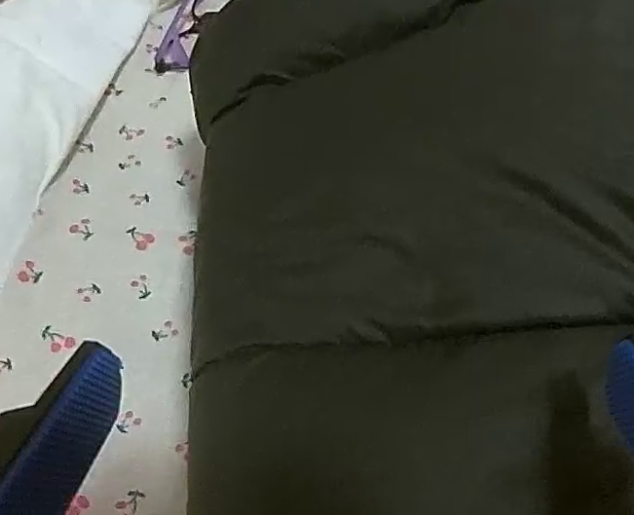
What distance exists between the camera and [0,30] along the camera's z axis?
336mm

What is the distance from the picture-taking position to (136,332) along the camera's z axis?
29.7cm

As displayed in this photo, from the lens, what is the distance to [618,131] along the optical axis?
0.492 ft

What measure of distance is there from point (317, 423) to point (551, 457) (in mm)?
56

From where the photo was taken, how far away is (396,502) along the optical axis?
5.04 inches

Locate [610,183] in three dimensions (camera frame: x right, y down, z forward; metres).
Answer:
(0.077, -0.018, 0.144)

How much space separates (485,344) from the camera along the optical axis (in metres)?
0.139

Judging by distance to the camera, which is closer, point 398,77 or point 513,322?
point 513,322

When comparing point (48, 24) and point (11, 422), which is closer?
point (11, 422)

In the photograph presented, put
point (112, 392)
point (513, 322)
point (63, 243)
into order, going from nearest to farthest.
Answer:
point (112, 392), point (513, 322), point (63, 243)

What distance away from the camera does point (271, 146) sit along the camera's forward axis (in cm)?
20.0

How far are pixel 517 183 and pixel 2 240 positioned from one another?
27.1 centimetres

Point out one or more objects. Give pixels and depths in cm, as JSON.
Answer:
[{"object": "jacket", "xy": [517, 210], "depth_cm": 14.9}]

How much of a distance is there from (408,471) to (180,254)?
22.2 centimetres

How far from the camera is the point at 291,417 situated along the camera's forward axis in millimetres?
147

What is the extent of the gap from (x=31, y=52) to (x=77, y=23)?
4.9cm

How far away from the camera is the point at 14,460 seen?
7.8 cm

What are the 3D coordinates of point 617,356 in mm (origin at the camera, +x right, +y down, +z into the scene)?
(58, 21, 106)
